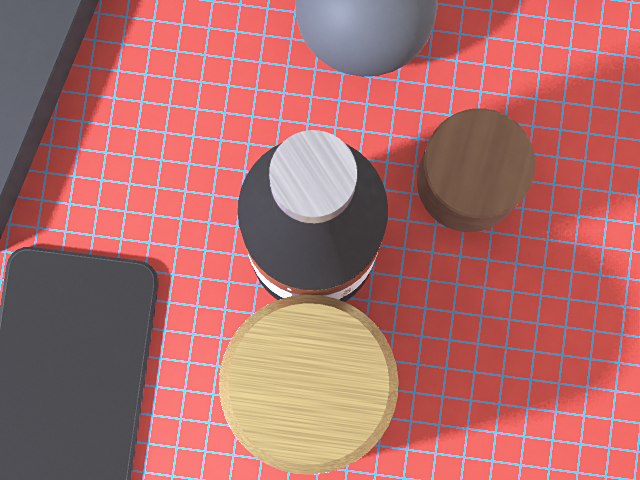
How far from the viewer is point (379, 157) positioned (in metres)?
0.793

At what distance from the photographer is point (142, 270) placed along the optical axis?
30.62 inches

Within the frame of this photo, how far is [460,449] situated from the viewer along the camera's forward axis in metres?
0.777

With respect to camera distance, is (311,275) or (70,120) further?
(70,120)

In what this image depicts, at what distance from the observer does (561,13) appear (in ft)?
2.631

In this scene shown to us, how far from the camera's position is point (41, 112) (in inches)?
30.36

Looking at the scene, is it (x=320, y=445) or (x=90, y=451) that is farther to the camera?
(x=90, y=451)

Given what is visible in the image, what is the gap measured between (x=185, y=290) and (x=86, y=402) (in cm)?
7.1

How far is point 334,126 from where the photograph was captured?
2.607 ft

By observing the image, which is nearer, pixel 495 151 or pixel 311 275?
pixel 311 275

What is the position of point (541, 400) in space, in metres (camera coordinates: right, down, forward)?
(0.106, 0.076, 0.780)

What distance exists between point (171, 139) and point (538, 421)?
0.222 meters

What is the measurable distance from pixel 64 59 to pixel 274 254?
199 mm

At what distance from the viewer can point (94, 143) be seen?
0.793 m

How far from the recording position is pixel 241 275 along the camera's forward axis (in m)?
0.786

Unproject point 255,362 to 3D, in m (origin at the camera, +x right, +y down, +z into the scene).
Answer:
(-0.026, 0.050, 0.671)

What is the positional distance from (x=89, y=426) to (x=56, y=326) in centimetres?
5.0
